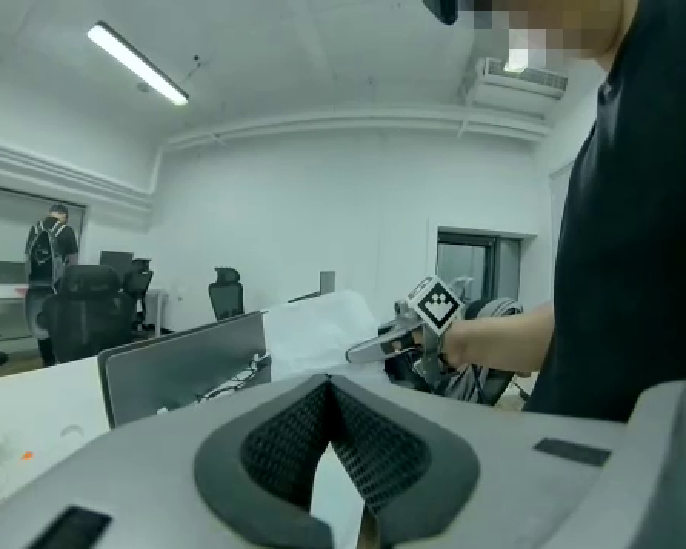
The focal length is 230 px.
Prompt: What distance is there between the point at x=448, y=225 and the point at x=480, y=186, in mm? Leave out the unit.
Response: 604

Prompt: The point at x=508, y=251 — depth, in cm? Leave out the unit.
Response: 247.5

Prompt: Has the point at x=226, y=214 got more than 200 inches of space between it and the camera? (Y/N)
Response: N

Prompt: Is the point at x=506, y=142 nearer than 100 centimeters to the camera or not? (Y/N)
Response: N

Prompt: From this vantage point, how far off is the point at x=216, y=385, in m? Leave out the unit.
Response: 0.770

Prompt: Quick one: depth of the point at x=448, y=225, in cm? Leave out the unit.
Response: 236.8

